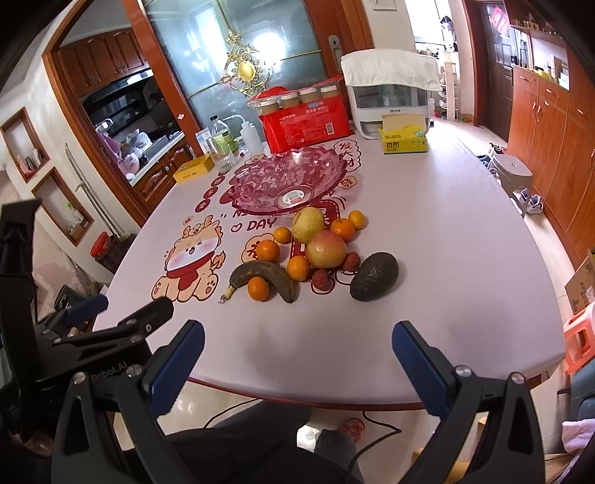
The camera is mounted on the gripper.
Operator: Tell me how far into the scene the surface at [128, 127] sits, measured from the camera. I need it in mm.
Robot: 1647mm
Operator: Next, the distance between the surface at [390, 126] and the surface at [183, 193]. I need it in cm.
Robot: 77.0cm
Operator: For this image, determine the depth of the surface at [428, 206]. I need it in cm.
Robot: 41.9cm
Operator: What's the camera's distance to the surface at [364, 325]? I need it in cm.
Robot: 30.2cm
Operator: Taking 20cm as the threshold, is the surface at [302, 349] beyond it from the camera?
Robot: yes
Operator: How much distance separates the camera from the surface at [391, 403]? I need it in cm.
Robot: 21.9cm
